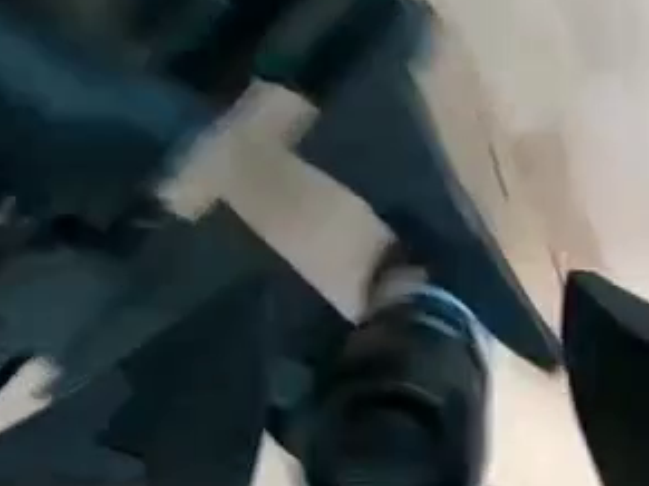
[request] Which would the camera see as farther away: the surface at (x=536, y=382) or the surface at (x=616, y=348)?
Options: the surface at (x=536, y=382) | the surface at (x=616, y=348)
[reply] the surface at (x=536, y=382)
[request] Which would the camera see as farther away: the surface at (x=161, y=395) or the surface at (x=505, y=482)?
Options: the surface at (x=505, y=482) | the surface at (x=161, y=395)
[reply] the surface at (x=505, y=482)
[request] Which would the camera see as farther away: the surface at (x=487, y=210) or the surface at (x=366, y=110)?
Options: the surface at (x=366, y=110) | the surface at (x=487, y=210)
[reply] the surface at (x=487, y=210)
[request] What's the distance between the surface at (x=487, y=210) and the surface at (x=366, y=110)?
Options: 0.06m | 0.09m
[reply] 0.09m
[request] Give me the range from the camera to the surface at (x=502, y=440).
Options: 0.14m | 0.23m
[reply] 0.23m
